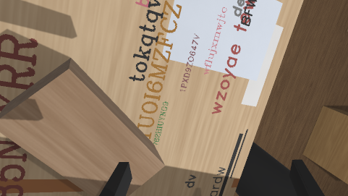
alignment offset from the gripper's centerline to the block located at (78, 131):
Left 8.2 centimetres, up 0.2 centimetres
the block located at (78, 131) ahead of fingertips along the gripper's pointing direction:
3.3 centimetres
